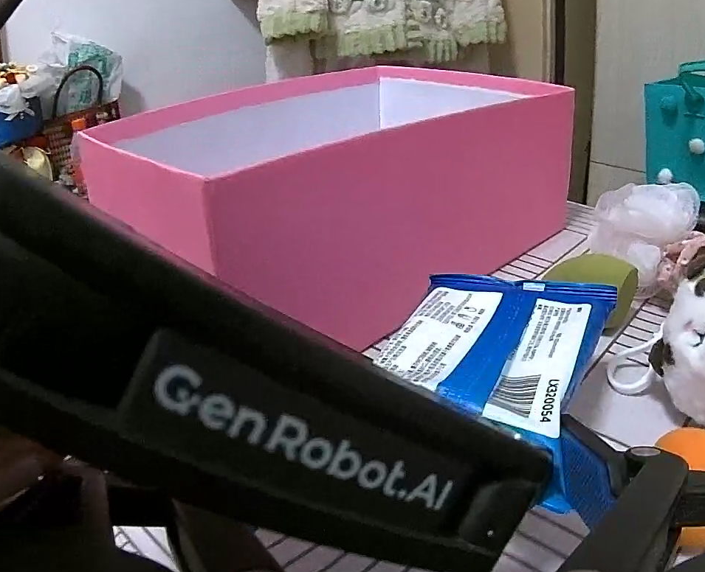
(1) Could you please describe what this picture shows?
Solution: A black gripper holds a blue packet with white labels near an open pink box on a striped tabletop, with a plush toy and other items nearby.
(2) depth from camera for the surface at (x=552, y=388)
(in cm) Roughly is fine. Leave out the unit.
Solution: 15
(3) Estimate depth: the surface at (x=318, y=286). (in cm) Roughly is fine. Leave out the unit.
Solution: 25
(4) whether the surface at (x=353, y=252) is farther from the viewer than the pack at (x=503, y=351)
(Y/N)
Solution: Y
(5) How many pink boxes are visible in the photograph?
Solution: One pink box
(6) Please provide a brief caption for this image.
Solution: Gripper holding a blue packet beside a pink box
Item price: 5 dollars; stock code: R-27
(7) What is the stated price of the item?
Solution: 5 dollars
